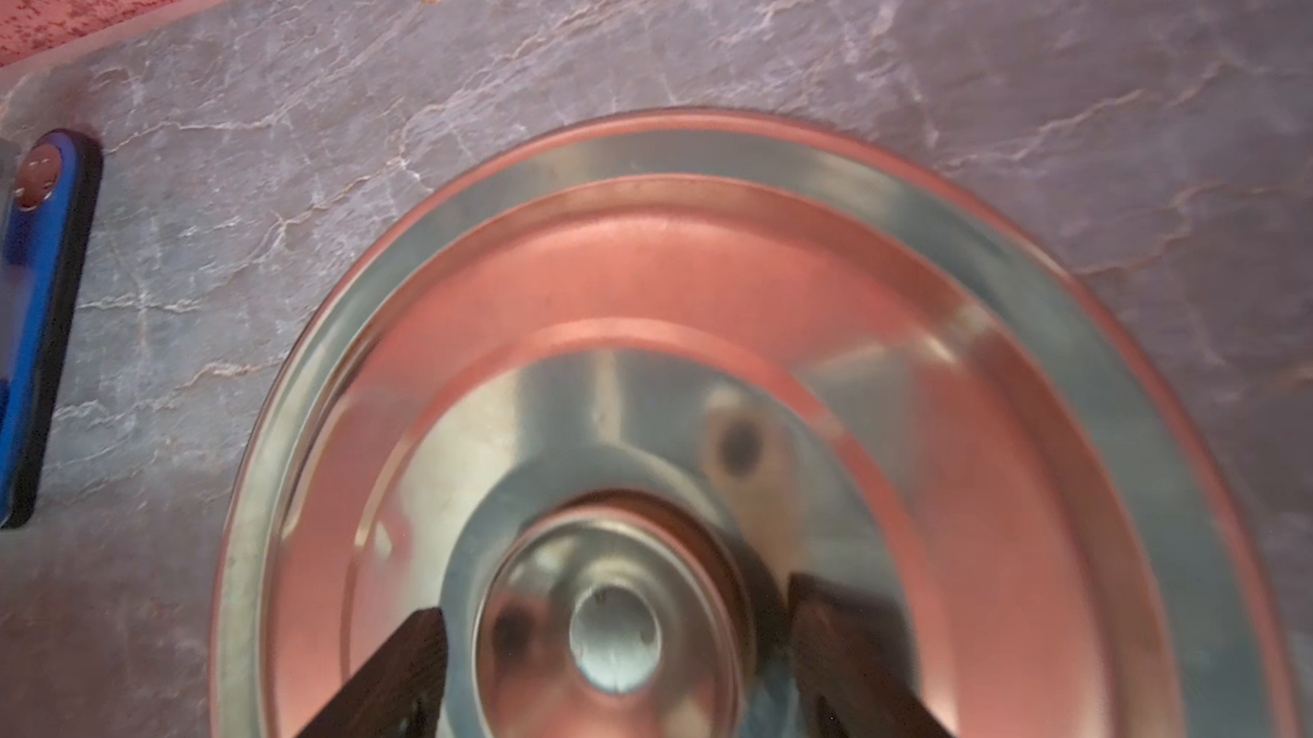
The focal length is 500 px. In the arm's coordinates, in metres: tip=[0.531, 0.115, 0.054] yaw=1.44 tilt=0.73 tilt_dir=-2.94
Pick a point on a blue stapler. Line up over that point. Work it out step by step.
Blue stapler: pixel (55, 201)
Going straight down, the gripper lands at: (627, 624)
Error right in the picture: about -0.248 m
Error up in the picture: about 0.129 m
Picture right, in the arm's axes = (cos(yaw), sin(yaw)) = (cos(1.44), sin(1.44)) = (0.130, 0.991)
Picture up, in the arm's axes = (-sin(yaw), cos(yaw)) = (-0.991, 0.130)
Move = error right * picture right + error up * picture up = -0.248 * (0.130, 0.991) + 0.129 * (-0.991, 0.130) = (-0.160, -0.229) m
Target = tip + move = (0.531, 0.115) + (-0.160, -0.229) = (0.371, -0.114) m
Length of the move = sqrt((-0.160)^2 + (-0.229)^2) = 0.279 m
Lined up already (within 0.02 m)? 0.279 >= 0.02, so no
